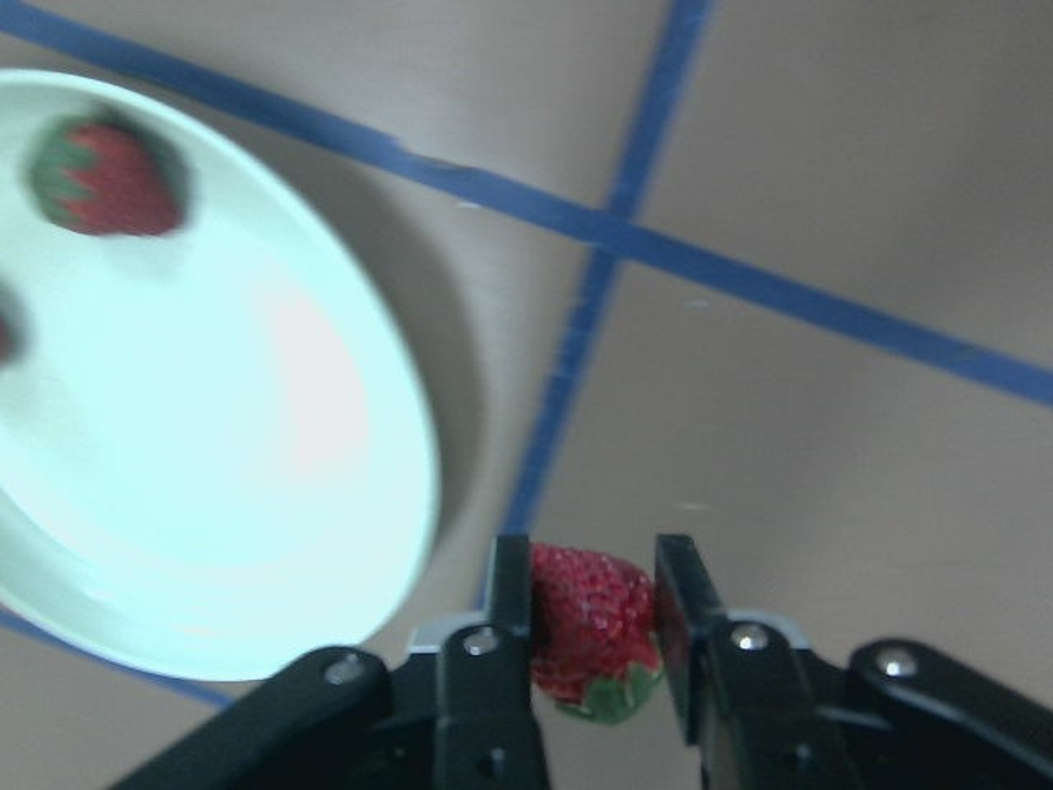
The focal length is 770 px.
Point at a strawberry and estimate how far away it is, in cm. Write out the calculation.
Location: (594, 650)
Endpoints: (597, 552), (597, 721)
Apparent span = 721 - 552 = 169 px
Physical span ≈ 3.3 cm
Distance from the camera = focal length × physical span / apparent span = 770 × 3.3 / 169 = 15.0 cm
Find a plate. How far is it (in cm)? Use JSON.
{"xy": [221, 460], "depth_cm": 25.3}
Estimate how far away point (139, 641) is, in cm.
27.3
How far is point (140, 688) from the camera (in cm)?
31.8
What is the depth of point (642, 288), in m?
0.213
